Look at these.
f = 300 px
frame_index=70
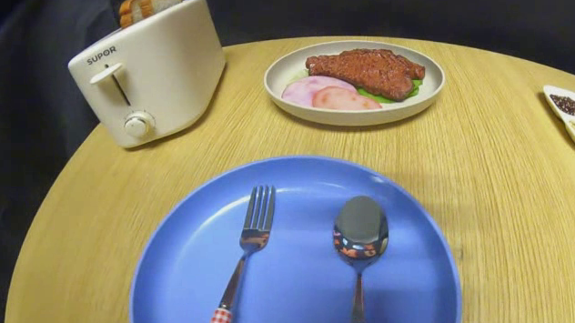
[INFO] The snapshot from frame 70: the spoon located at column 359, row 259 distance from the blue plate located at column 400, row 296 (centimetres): 3.7
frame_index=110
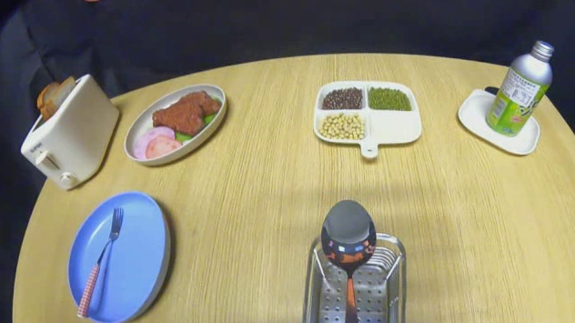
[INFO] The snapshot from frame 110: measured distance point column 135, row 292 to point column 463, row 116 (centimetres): 55.0
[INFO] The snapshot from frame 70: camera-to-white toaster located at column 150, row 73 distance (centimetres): 27.0
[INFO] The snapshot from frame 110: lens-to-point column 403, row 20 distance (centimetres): 56.4
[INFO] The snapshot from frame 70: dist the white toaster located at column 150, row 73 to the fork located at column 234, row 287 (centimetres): 24.5
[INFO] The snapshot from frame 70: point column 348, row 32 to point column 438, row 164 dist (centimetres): 47.9
